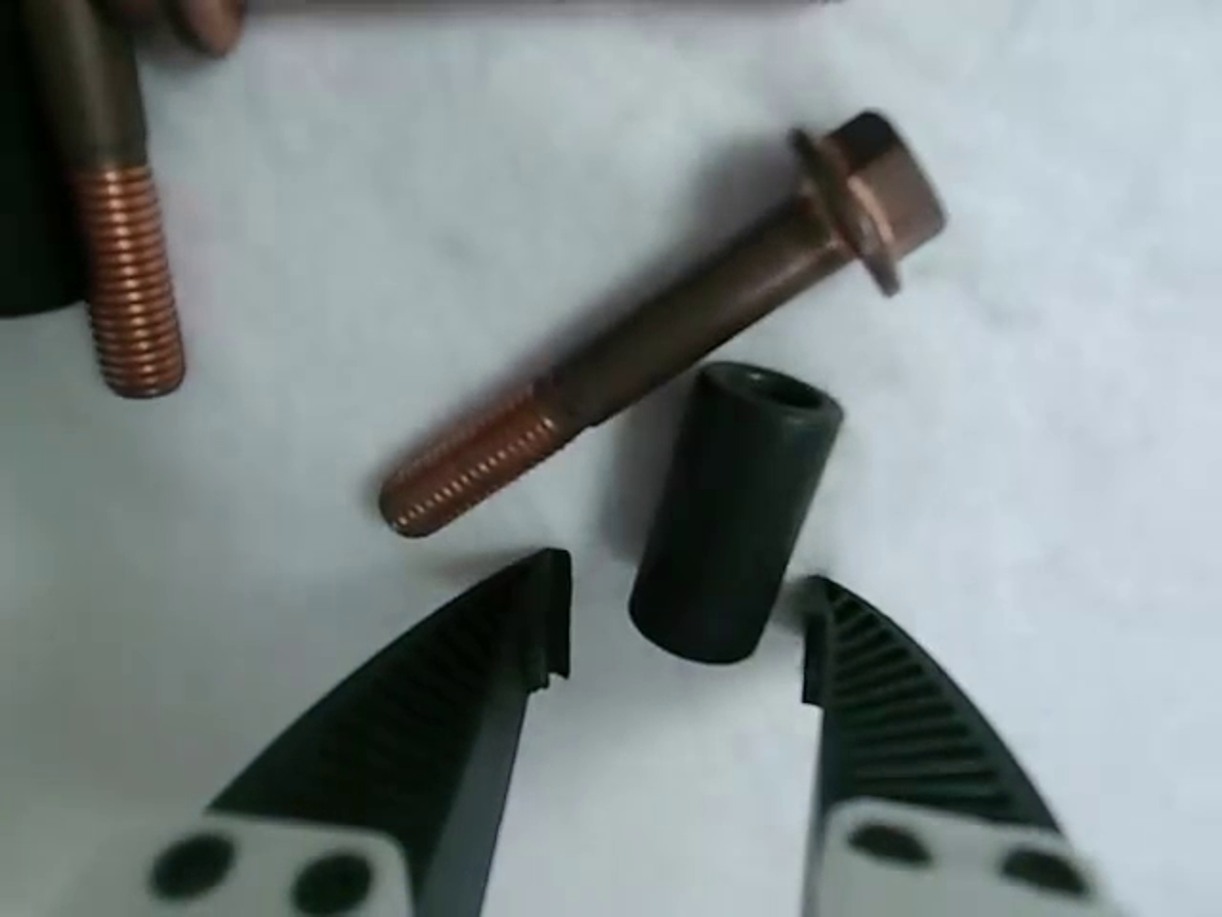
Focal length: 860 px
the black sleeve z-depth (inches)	5
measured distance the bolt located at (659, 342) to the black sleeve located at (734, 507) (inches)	1
